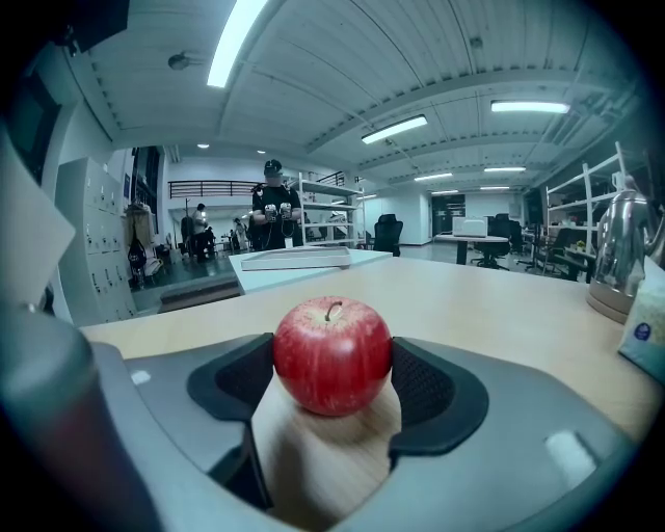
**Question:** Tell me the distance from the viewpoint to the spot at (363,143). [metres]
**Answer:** Its depth is about 3.115 metres.

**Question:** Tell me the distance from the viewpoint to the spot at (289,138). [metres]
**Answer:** Its depth is about 2.736 metres.

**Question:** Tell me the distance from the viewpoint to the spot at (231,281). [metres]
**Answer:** Its depth is about 2.315 metres.

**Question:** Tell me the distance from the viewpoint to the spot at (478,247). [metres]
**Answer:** Its depth is about 2.738 metres.

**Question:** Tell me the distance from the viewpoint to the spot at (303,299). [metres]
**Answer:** Its depth is about 0.274 metres.

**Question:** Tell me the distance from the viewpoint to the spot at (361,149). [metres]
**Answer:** Its depth is about 3.369 metres.

